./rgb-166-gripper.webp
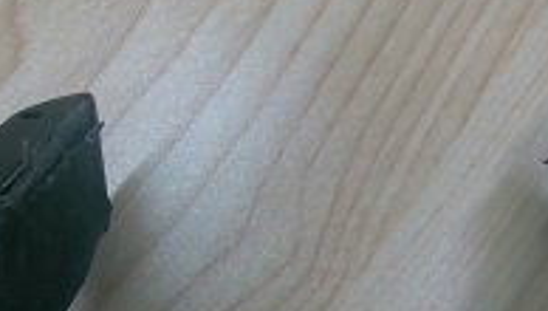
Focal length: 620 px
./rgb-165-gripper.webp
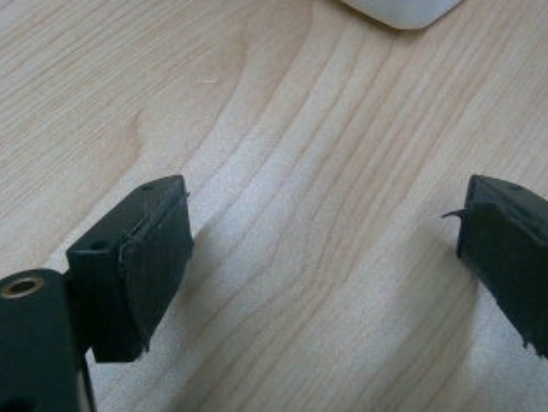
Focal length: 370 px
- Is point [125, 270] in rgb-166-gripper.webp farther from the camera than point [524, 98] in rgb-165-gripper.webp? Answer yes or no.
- No
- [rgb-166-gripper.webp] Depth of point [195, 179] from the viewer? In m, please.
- 0.108 meters
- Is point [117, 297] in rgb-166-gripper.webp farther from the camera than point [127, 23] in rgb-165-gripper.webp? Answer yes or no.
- No
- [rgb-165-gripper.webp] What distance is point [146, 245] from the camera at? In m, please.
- 0.071 meters
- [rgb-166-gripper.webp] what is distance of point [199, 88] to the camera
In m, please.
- 0.115 meters
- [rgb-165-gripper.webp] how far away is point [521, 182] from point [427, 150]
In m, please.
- 0.030 meters
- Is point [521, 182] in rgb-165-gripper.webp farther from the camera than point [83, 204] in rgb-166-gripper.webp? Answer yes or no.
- Yes
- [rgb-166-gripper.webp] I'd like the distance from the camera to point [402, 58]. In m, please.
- 0.117 meters
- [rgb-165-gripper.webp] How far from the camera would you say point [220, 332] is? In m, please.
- 0.097 meters
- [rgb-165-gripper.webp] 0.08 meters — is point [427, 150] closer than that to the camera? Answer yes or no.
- No
